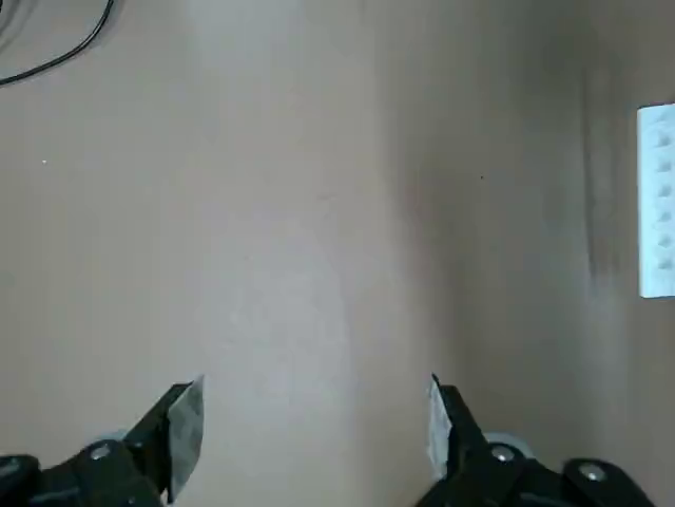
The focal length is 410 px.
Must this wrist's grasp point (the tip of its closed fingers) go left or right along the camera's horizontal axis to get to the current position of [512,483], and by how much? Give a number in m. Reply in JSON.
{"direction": "right", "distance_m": 0.045}

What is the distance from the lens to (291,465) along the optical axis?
21.35 inches

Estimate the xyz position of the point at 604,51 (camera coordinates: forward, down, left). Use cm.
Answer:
(45.6, -23.4, -29.8)

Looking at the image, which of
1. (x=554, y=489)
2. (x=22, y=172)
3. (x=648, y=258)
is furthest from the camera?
(x=22, y=172)

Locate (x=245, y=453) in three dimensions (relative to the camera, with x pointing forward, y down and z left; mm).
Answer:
(545, 260, 126)

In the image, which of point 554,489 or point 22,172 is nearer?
point 554,489

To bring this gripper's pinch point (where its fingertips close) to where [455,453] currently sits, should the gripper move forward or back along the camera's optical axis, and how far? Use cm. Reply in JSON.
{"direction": "back", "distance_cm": 4.6}

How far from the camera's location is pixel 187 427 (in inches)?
5.20

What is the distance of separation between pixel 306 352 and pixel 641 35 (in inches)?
20.91

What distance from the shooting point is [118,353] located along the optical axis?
0.538 m

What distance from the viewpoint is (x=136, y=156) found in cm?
50.4

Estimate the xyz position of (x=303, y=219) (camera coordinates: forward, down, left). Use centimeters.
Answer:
(50.0, -4.9, 4.4)

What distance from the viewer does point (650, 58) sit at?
454 millimetres

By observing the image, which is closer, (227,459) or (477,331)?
(477,331)

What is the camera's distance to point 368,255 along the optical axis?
0.501 metres

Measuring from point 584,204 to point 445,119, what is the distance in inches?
7.54

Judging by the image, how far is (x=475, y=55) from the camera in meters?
0.465

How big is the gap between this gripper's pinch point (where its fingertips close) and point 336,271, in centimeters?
35.2

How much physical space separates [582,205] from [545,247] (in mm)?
64

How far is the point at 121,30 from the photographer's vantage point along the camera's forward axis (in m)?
0.486

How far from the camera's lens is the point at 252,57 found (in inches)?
18.91

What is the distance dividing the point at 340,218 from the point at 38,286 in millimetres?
407

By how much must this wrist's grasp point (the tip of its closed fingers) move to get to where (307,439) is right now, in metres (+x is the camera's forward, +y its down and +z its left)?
(0.380, 0.187, 0.034)

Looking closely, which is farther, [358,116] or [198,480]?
[198,480]

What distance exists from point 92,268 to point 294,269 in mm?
265

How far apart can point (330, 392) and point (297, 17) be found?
17.97 inches

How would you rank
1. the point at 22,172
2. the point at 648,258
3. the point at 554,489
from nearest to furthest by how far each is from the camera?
1. the point at 554,489
2. the point at 648,258
3. the point at 22,172
